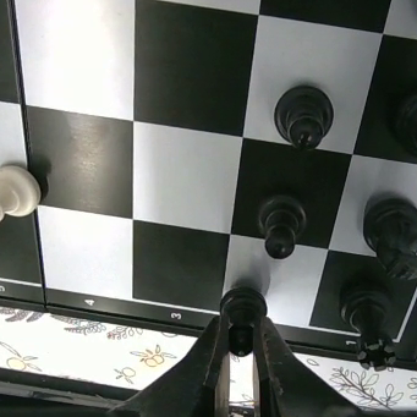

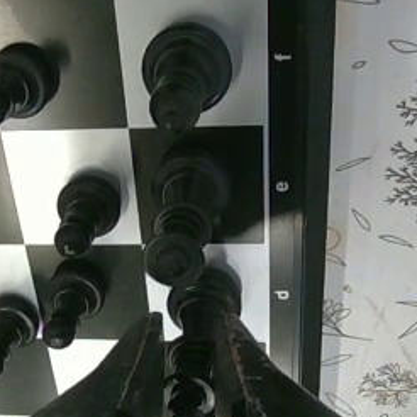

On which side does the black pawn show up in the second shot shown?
Left
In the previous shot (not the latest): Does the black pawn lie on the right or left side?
Right
